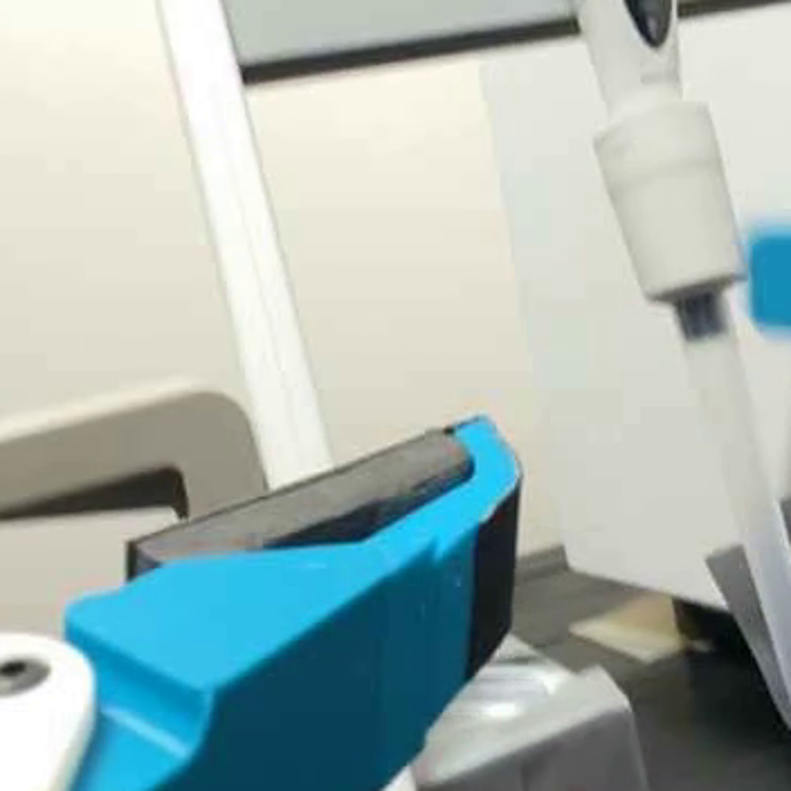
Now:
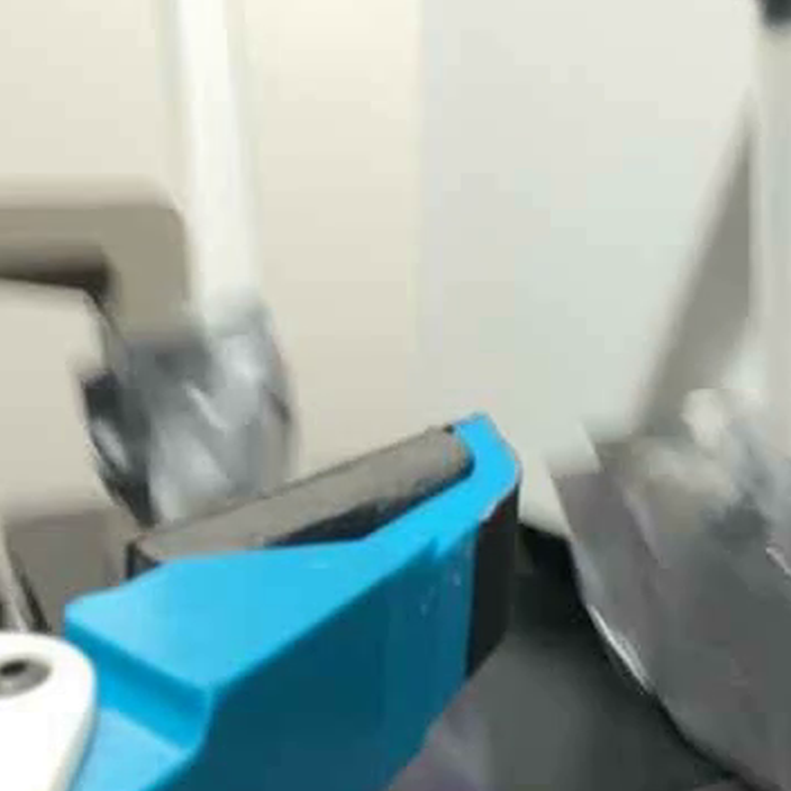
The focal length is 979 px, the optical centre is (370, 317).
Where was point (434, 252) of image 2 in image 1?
[545, 341]
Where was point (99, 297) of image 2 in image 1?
[180, 508]
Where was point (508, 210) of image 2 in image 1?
[612, 286]
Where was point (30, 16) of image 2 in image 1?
[119, 186]
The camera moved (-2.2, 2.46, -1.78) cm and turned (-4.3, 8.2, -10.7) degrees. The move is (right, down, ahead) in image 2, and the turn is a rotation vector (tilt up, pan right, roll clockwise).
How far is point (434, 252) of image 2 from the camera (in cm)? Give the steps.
In image 1: (545, 341)
Lens distortion: small
Corrected for the turn = (545, 341) rotated by (4.3, -8.2, 10.7) degrees = (403, 287)
Parallax in y = 287 - 252 = 35 px
Pixels from centre = 287 - 317 = -30 px
Depth = (focal length * move down - pixels from centre * move ahead) / parallax = (979 * 2.46 - (-30) * (-1.78)) / 35 = (2408.34 - 53.4) / 35 = 2354.94 / 35 = 67.3 cm
